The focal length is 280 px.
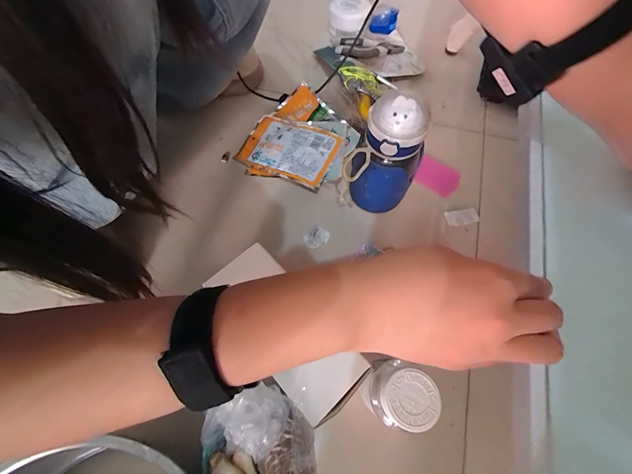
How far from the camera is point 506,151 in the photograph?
527mm

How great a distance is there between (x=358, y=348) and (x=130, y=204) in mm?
253

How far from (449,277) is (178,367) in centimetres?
15.1

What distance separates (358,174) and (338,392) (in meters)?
0.256

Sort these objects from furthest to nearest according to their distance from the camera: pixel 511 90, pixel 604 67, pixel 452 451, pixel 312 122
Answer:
pixel 312 122
pixel 452 451
pixel 511 90
pixel 604 67

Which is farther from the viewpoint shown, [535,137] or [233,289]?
[535,137]

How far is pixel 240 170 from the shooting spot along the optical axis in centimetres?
52.2

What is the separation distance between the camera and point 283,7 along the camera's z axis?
26.08 inches

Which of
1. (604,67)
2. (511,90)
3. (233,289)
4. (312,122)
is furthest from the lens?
(312,122)

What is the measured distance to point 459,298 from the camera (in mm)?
156

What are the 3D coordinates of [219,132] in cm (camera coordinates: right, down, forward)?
(-18.9, -20.5, 55.4)

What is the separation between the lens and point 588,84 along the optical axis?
204mm

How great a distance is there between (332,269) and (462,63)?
685 mm

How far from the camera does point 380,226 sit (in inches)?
18.17

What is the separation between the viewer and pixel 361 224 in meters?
0.467

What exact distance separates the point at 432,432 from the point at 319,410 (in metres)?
0.179

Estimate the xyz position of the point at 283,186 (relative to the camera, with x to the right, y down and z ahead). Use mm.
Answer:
(-58, -91, 508)

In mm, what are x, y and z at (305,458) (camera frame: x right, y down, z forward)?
(-10, 199, 254)

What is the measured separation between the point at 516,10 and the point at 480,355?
0.748ft

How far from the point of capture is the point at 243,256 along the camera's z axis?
332 mm

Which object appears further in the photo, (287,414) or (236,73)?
(236,73)

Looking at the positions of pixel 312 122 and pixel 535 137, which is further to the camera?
pixel 312 122

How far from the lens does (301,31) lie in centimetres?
68.1
